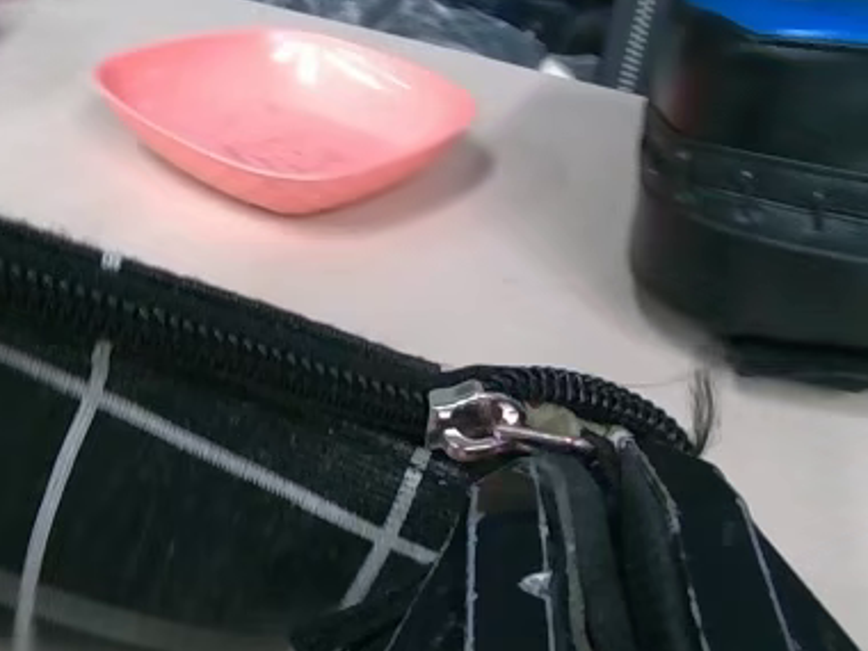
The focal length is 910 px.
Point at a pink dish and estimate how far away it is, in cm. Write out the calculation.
Position in the image: (291, 119)
Edges: (102, 64), (430, 161)
Apparent span = sqrt((430 - 102)**2 + (161 - 64)**2) = 342 px
Real span ~ 14.3 cm
Distance from the camera = focal length * real span / apparent span = 910 * 14.3 / 342 = 38.0 cm
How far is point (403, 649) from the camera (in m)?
0.067
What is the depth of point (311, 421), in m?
0.114
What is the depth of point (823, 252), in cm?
28.5
